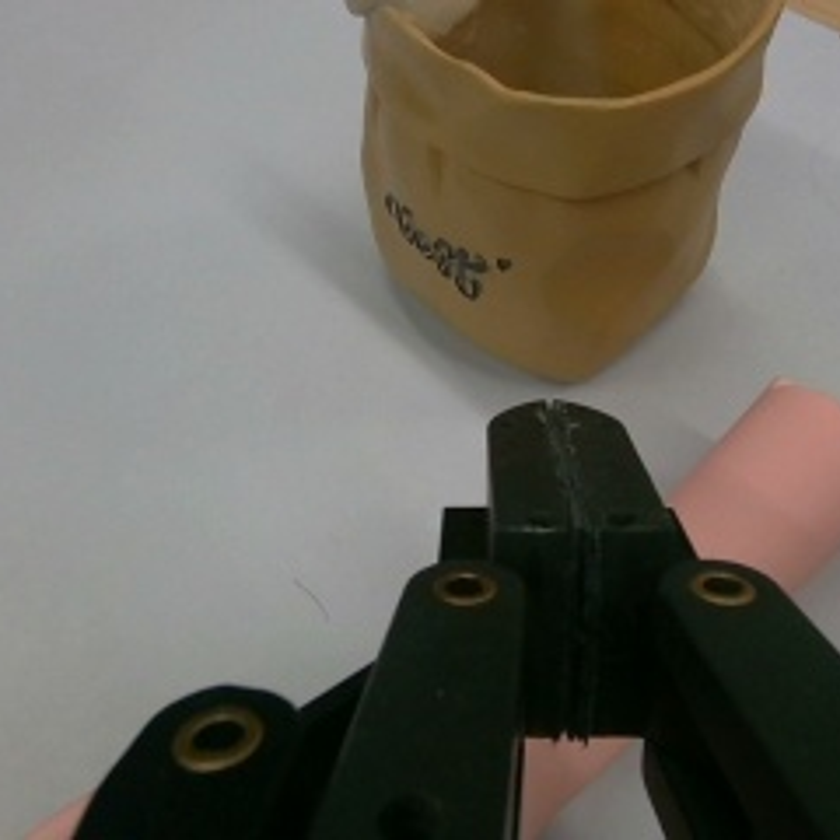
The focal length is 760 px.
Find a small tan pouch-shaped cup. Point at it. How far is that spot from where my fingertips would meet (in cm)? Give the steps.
Where the fingertips would meet: at (545, 463), depth ~ 11.2 cm
Small tan pouch-shaped cup: at (554, 124), depth ~ 12.1 cm
Forward = object depth - fingertip depth = 12.1 - 11.2 = 0.9 cm
Right of the fingertips ~ 0.2 cm
Down from the fingertips ~ -5.3 cm
Straight-line distance = sqrt(forward**2 + right**2 + down**2) = sqrt(0.9**2 + 0.2**2 + (-5.3)**2) = 5.4 cm
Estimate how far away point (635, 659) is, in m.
0.078
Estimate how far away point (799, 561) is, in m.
0.133
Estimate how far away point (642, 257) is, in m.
0.151
